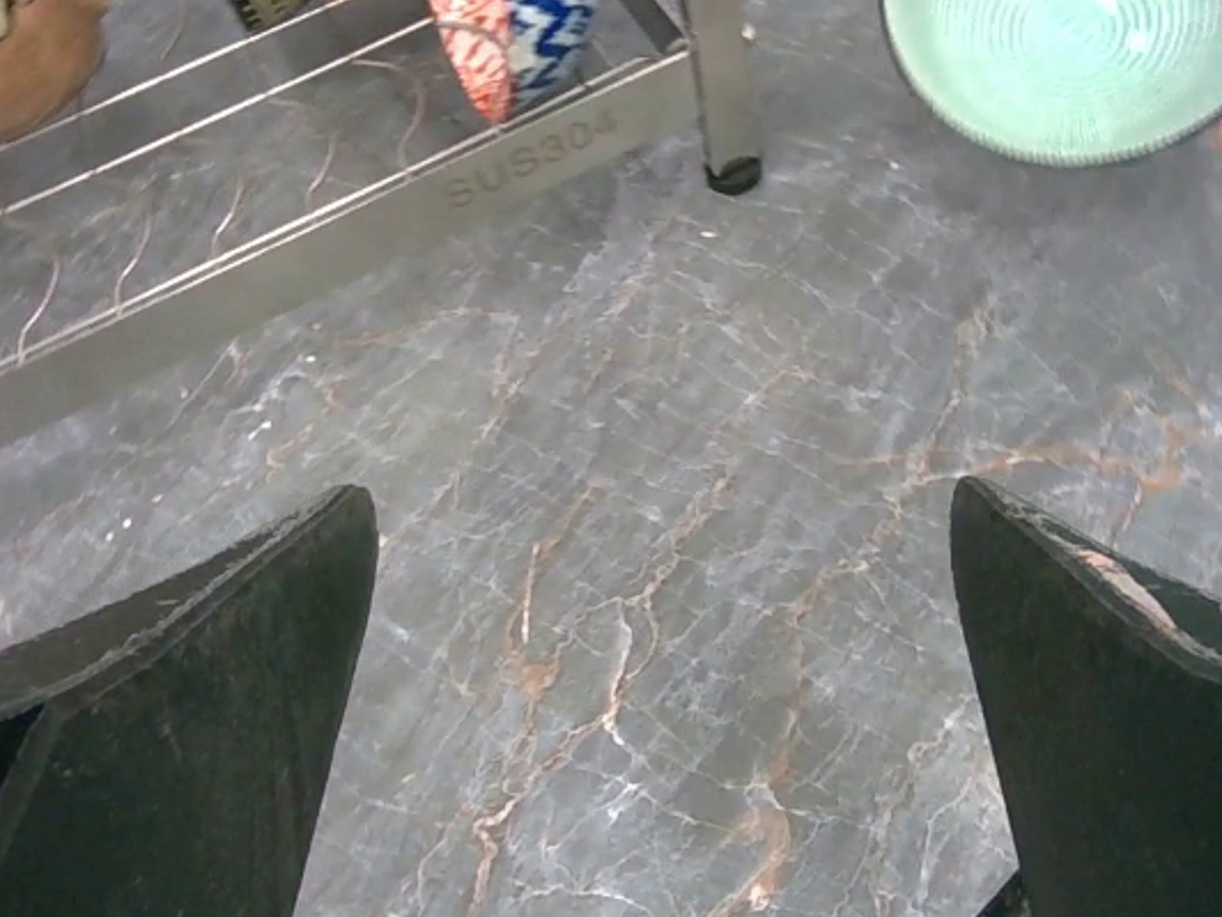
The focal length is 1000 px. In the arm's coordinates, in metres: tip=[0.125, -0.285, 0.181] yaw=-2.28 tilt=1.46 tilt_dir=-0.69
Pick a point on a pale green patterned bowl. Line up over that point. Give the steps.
Pale green patterned bowl: pixel (1085, 1)
Where the gripper would land: (753, 759)
Offset right in the picture ≈ 0.123 m
Offset up in the picture ≈ 0.203 m
Picture right, in the arm's axes = (cos(yaw), sin(yaw)) = (cos(-2.28), sin(-2.28)) = (-0.651, -0.759)
Picture up, in the arm's axes = (-sin(yaw), cos(yaw)) = (0.759, -0.651)
Move = offset right · picture right + offset up · picture up = 0.123 · (-0.651, -0.759) + 0.203 · (0.759, -0.651) = (0.074, -0.226) m
Target = tip + move = (0.125, -0.285) + (0.074, -0.226) = (0.199, -0.511) m
Distance to move = √(0.074² + (-0.226)²) = 0.238 m
Lined up to begin with (within 0.02 m)? 0.238 ≥ 0.02, so no
